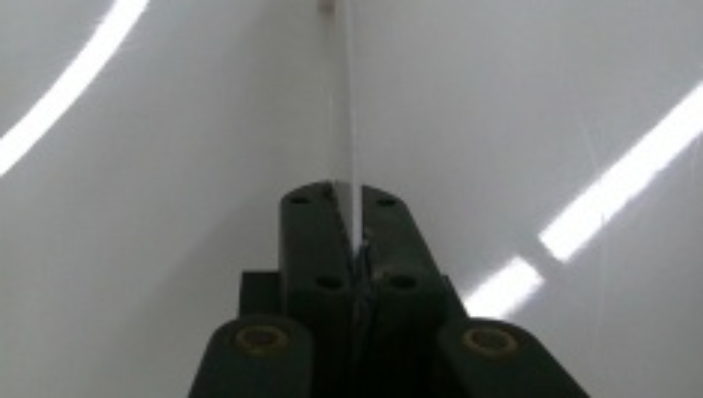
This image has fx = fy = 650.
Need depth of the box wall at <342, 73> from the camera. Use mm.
Roughly 170 mm.
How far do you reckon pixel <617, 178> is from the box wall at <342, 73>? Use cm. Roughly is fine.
Roughly 8 cm.
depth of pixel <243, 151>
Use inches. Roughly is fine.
Roughly 7 in.
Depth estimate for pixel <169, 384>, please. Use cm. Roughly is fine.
Roughly 17 cm.
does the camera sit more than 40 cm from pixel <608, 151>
No.
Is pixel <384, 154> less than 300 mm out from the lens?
Yes.
